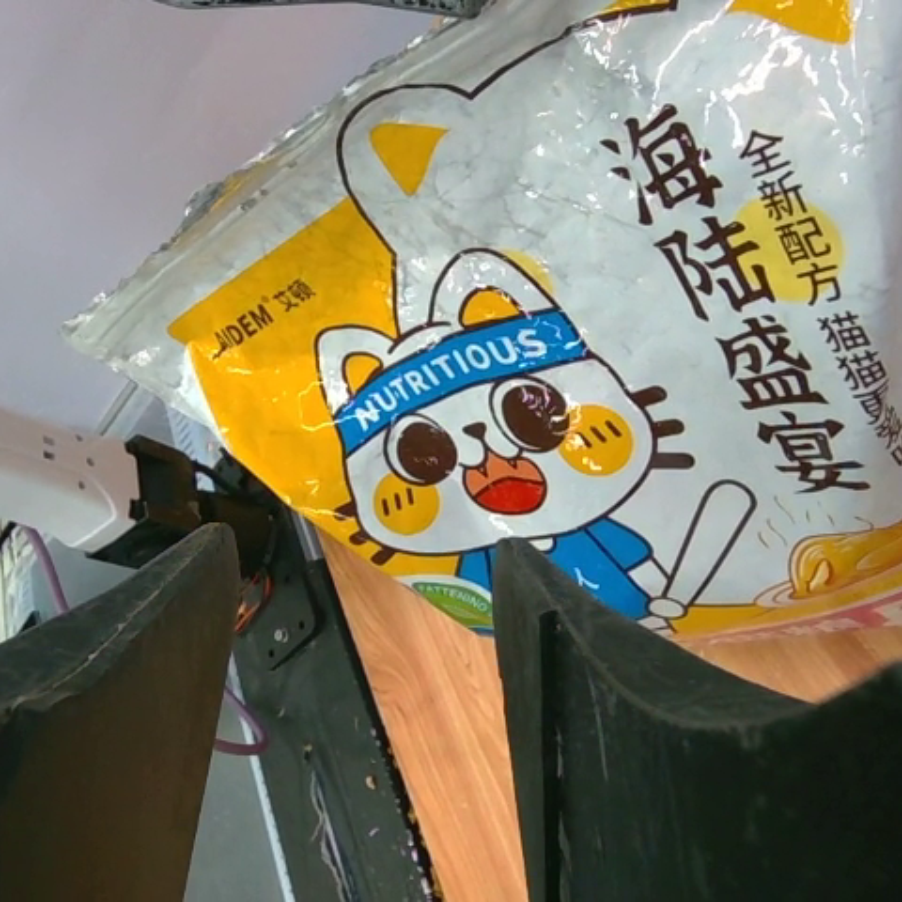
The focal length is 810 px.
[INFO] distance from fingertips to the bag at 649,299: 10.6 cm
